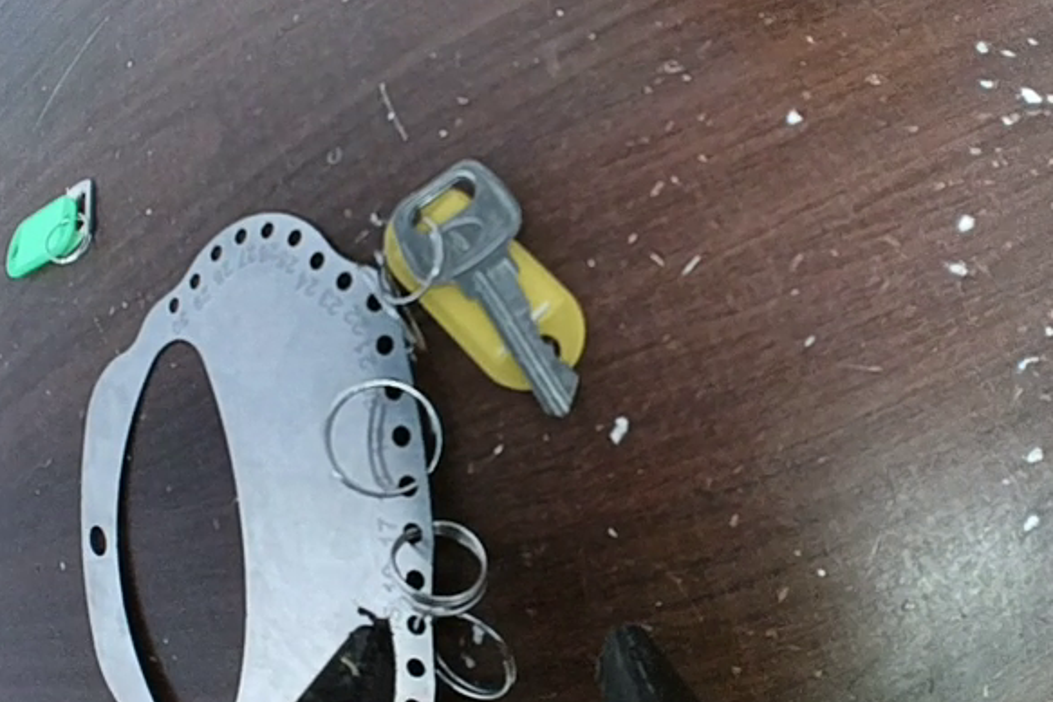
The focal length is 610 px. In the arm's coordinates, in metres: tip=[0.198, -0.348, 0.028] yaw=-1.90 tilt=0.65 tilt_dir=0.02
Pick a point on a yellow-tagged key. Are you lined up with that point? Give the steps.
Yellow-tagged key: at (436, 233)
Spot straight below the gripper: (524, 622)
Gap right in the picture ≈ -0.015 m
Gap up in the picture ≈ 0.077 m
Picture right, in the arm's axes = (cos(yaw), sin(yaw)) = (cos(-1.90), sin(-1.90)) = (-0.323, -0.946)
Picture up, in the arm's axes = (-sin(yaw), cos(yaw)) = (0.946, -0.323)
Move = gap right × picture right + gap up × picture up = -0.015 × (-0.323, -0.946) + 0.077 × (0.946, -0.323) = (0.078, -0.011) m
Target = tip + move = (0.198, -0.348) + (0.078, -0.011) = (0.276, -0.359) m
Distance to move = √(0.078² + (-0.011)²) = 0.079 m
Lined up (within 0.02 m)? 0.079 ≥ 0.02, so no
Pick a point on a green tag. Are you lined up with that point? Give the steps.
Green tag: at (47, 235)
Spot straight below the gripper: (524, 622)
Gap right in the picture ≈ -0.160 m
Gap up in the picture ≈ 0.100 m
Picture right, in the arm's axes = (cos(yaw), sin(yaw)) = (cos(-1.90), sin(-1.90)) = (-0.323, -0.946)
Picture up, in the arm's axes = (-sin(yaw), cos(yaw)) = (0.946, -0.323)
Move = gap right × picture right + gap up × picture up = -0.160 × (-0.323, -0.946) + 0.100 × (0.946, -0.323) = (0.146, 0.119) m
Target = tip + move = (0.198, -0.348) + (0.146, 0.119) = (0.344, -0.229) m
Distance to move = √(0.146² + 0.119²) = 0.188 m
Lined up (within 0.02 m)? 0.188 ≥ 0.02, so no
